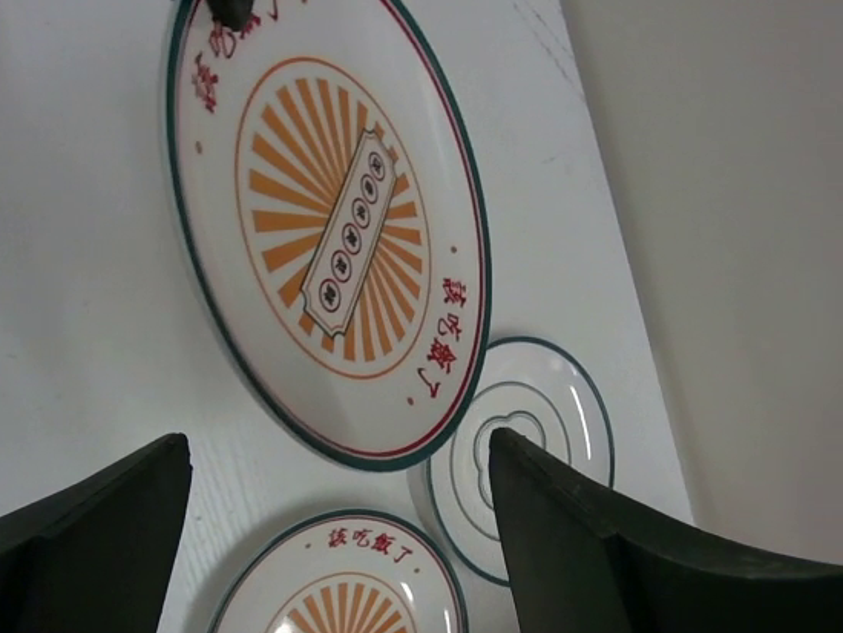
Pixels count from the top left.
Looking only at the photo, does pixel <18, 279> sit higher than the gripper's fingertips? Yes.
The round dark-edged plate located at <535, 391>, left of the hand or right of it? Right, no doubt.
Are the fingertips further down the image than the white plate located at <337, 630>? No.
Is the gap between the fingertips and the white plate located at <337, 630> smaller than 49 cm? yes
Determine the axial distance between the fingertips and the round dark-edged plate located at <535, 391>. About 20.0 cm, forward only.
